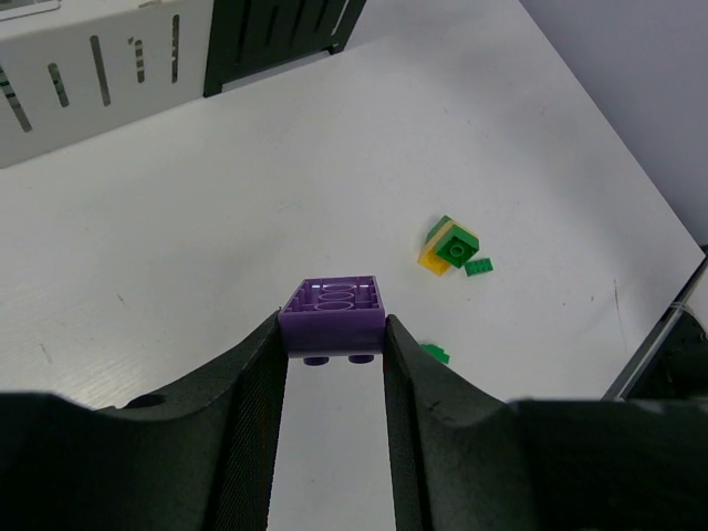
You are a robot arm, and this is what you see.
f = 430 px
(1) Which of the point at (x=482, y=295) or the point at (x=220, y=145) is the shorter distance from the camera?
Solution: Comparing the point at (x=482, y=295) and the point at (x=220, y=145), the smaller distance from the camera belongs to the point at (x=220, y=145).
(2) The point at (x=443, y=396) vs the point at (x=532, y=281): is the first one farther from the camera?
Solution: Nope.
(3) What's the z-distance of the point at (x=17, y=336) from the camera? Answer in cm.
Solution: From the lens, the point at (x=17, y=336) is about 32.3 centimeters away.
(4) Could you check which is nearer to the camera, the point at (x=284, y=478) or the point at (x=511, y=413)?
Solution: Of the point at (x=284, y=478) and the point at (x=511, y=413), the camera is closer to the point at (x=511, y=413).
